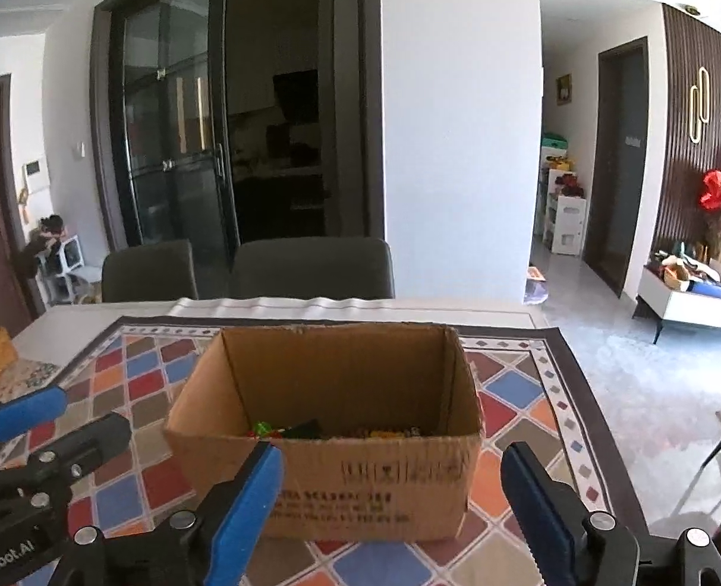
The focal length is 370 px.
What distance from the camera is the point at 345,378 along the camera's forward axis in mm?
365

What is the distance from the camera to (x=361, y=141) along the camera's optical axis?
4.647 ft

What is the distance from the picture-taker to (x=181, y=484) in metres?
0.344

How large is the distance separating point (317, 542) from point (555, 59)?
15.765 feet

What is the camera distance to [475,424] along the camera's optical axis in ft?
0.754

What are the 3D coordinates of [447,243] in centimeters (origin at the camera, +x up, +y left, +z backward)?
(20.1, -34.5, -143.5)

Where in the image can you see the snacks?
(291, 429)

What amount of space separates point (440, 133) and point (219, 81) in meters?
1.015

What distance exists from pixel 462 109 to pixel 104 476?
1437 millimetres

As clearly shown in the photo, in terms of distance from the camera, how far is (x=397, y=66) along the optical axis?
117.5 centimetres

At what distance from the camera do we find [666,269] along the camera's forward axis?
1614 millimetres

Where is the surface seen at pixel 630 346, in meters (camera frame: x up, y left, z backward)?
(-0.264, -1.610, -1.744)

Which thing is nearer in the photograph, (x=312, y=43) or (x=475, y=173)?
(x=475, y=173)

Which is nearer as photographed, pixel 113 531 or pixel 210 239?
pixel 113 531

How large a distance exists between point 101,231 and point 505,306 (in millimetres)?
2083

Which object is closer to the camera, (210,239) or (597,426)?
(597,426)

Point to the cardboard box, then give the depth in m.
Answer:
(326, 460), 0.218 m

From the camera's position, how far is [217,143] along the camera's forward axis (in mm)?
1507

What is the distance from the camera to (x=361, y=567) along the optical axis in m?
0.254
